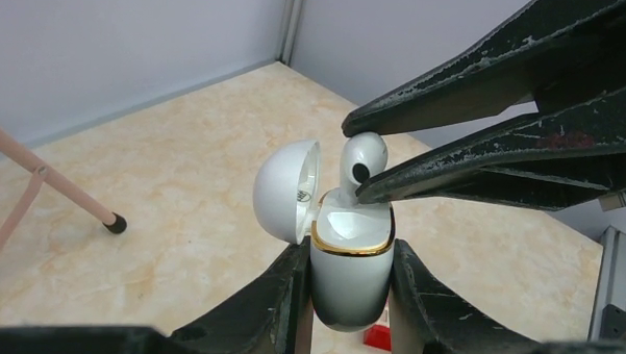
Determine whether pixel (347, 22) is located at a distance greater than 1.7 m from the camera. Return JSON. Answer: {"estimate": false}
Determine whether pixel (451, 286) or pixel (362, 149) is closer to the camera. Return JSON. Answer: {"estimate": "pixel (362, 149)"}
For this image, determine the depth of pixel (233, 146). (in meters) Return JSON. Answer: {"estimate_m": 0.696}
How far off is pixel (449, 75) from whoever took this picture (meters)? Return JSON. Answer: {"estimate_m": 0.124}
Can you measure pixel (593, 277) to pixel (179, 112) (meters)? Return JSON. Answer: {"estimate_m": 0.691}
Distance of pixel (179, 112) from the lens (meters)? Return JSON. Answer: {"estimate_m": 0.734}
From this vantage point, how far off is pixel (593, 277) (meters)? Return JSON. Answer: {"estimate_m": 0.645}
